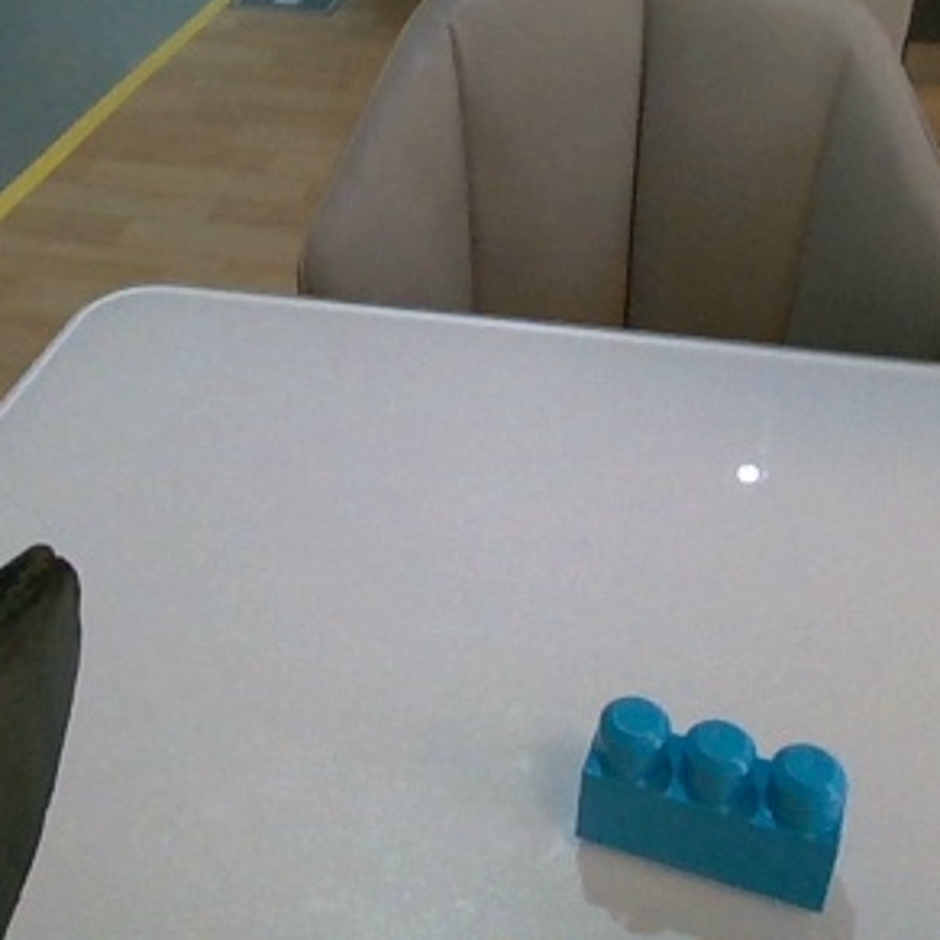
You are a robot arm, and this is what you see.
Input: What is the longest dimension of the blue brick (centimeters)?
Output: ~9.0 cm
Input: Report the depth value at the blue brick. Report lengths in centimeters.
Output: ~45.6 cm
